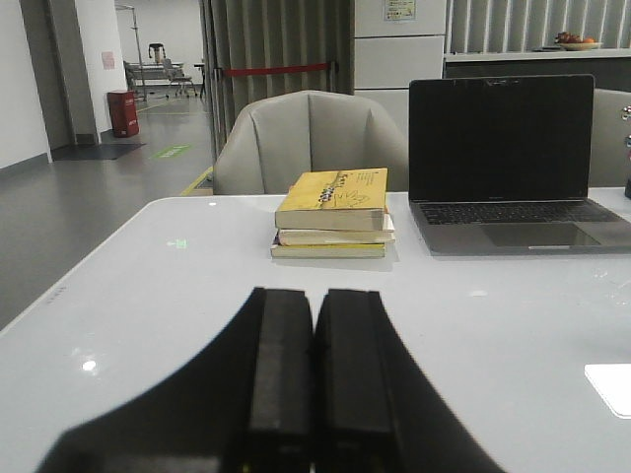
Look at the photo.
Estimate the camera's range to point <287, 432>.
approx. 7.1 cm
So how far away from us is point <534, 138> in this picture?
approx. 79.8 cm
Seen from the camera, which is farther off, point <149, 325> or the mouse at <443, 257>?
not in view
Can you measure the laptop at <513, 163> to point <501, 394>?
approx. 50.6 cm
